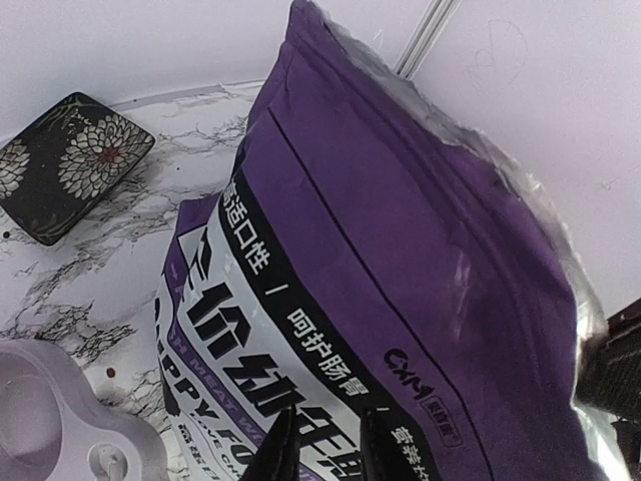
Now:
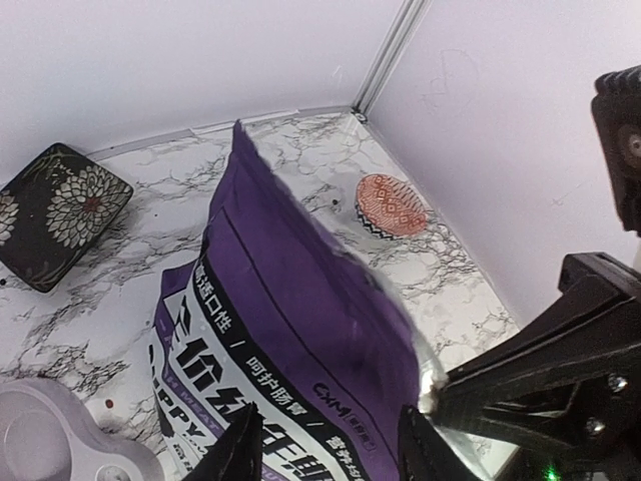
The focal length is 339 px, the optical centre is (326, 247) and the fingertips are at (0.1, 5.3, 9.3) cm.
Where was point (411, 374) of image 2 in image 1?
[557, 324]
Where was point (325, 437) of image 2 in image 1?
[387, 427]
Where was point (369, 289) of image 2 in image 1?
[497, 193]
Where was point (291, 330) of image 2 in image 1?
[362, 266]
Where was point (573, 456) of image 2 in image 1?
out of view
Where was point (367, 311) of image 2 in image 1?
[486, 232]
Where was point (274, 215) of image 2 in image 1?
[343, 109]
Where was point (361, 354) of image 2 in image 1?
[465, 303]
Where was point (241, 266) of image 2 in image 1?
[291, 177]
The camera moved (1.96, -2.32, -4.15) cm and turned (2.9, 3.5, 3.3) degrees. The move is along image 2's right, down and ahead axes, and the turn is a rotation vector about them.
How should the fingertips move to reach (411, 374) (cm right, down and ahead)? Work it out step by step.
Match in image 1: (557, 324)
Lens distortion: too large to triangulate
Depth ≈ 10.2 cm
Right of the camera ≈ 2.8 cm
Down from the camera ≈ 4.1 cm
From the fingertips = (right, down, depth) − fingertips = (2.8, 4.1, 10.2) − (0.1, 5.3, 9.3) = (2.7, -1.2, 0.9) cm
Between the fingers? maybe
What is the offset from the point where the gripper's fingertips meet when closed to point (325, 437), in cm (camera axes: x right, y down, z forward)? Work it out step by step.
Match in image 1: (387, 427)
Lens distortion: too large to triangulate
Depth ≈ 13.5 cm
Right of the camera ≈ -0.1 cm
Down from the camera ≈ 8.5 cm
From the fingertips = (right, down, depth) − fingertips = (-0.1, 8.5, 13.5) − (0.1, 5.3, 9.3) = (-0.2, 3.2, 4.2) cm
Between the fingers? no
